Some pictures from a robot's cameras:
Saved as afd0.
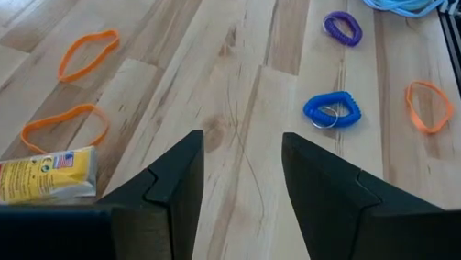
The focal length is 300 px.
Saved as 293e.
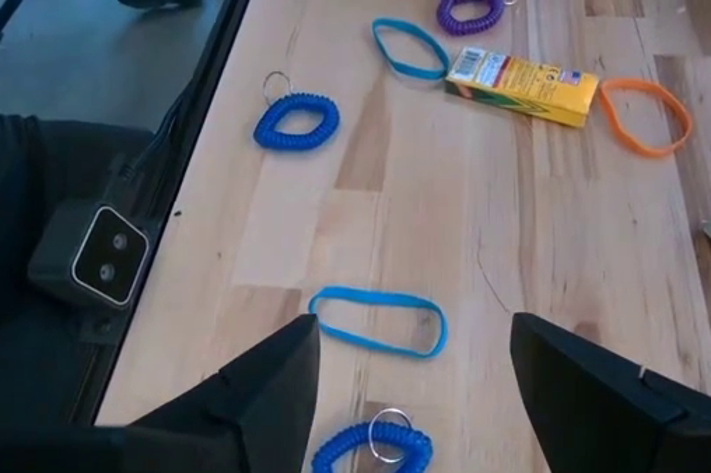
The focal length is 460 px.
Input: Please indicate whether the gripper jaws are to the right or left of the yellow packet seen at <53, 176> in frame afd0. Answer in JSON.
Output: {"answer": "right"}
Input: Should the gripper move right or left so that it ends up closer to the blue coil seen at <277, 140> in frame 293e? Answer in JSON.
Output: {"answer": "left"}
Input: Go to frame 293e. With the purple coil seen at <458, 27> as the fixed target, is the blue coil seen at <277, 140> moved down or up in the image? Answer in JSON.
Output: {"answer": "up"}
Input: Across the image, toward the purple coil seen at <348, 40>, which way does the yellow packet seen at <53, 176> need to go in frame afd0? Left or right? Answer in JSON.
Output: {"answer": "right"}
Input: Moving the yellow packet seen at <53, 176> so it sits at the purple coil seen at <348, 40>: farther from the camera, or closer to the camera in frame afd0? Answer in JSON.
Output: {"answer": "farther"}
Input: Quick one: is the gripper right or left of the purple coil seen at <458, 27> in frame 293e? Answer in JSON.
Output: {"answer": "left"}
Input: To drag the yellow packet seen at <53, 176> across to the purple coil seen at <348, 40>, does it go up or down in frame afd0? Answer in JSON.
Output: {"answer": "up"}
